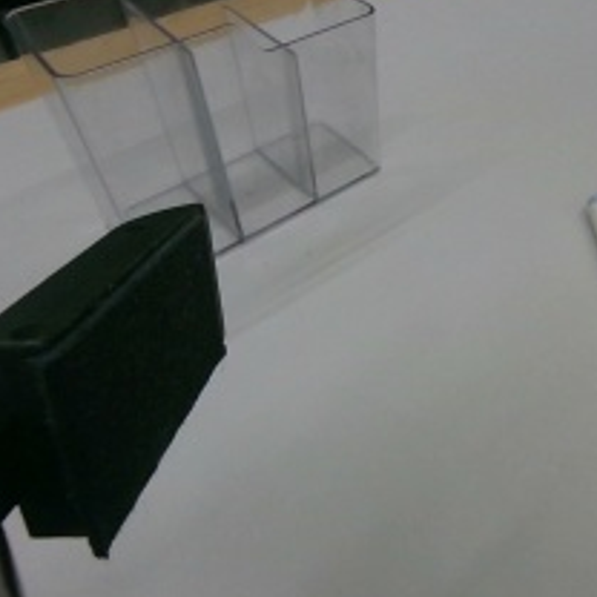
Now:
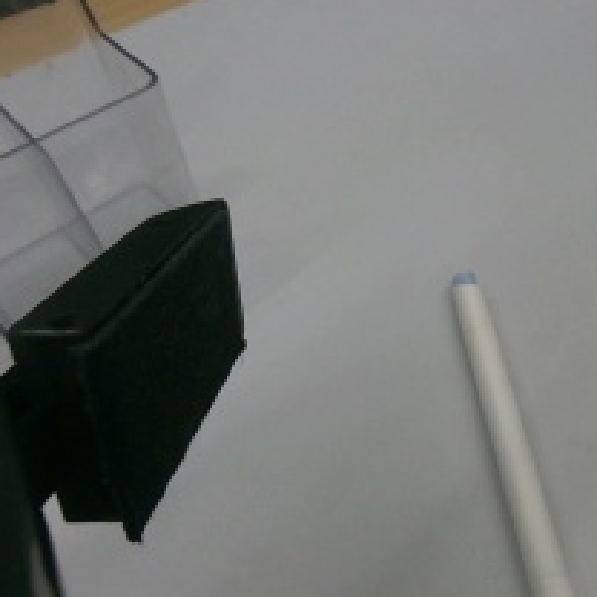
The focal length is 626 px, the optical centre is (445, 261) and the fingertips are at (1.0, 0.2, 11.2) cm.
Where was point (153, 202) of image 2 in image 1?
[328, 138]
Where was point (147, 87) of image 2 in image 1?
[364, 16]
